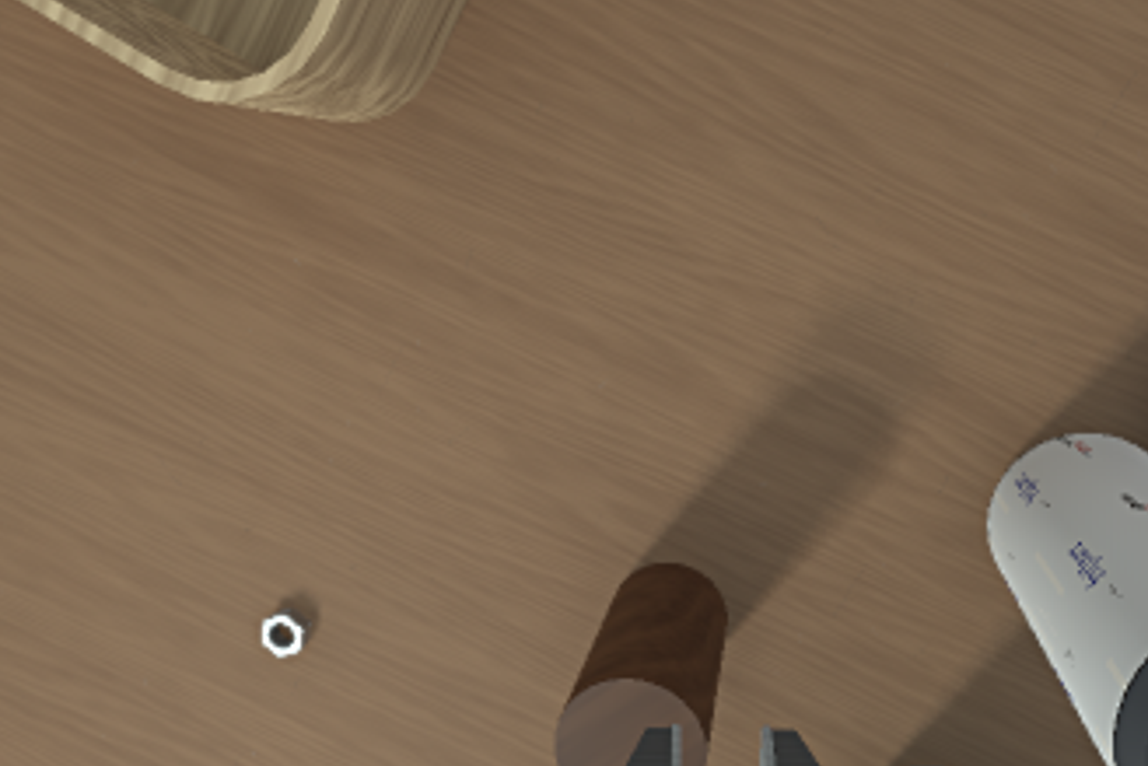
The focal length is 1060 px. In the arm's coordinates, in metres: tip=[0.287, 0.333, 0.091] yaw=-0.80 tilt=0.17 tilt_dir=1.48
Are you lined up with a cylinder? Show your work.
Cylinder: at (645, 680)
Where the gripper would land: (758, 455)
Error right in the image: about -0.023 m
Error up in the image: about -0.036 m
Image right, in the arm's axes = (cos(yaw), sin(yaw)) = (cos(-0.80), sin(-0.80)) = (0.697, -0.717)
Image up, in the arm's axes = (-sin(yaw), cos(yaw)) = (0.717, 0.697)
Move = error right * image right + error up * image up = -0.023 * (0.697, -0.717) + (-0.036) * (0.717, 0.697) = (-0.042, -0.009) m
Target = tip + move = (0.287, 0.333) + (-0.042, -0.009) = (0.245, 0.324) m
Distance to move = sqrt((-0.042)^2 + (-0.009)^2) = 0.043 m
Lined up (within 0.02 m)? 0.043 >= 0.02, so no
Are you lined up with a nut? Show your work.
Nut: at (278, 638)
Where the gripper would land: (758, 455)
Error right in the image: about -0.153 m
Error up in the image: about -0.069 m
Image right, in the arm's axes = (cos(yaw), sin(yaw)) = (cos(-0.80), sin(-0.80)) = (0.697, -0.717)
Image up, in the arm's axes = (-sin(yaw), cos(yaw)) = (0.717, 0.697)
Move = error right * image right + error up * image up = -0.153 * (0.697, -0.717) + (-0.069) * (0.717, 0.697) = (-0.156, 0.062) m
Target = tip + move = (0.287, 0.333) + (-0.156, 0.062) = (0.131, 0.395) m
Distance to move = sqrt((-0.156)^2 + 0.062^2) = 0.168 m
Lined up (within 0.02 m)? 0.168 >= 0.02, so no
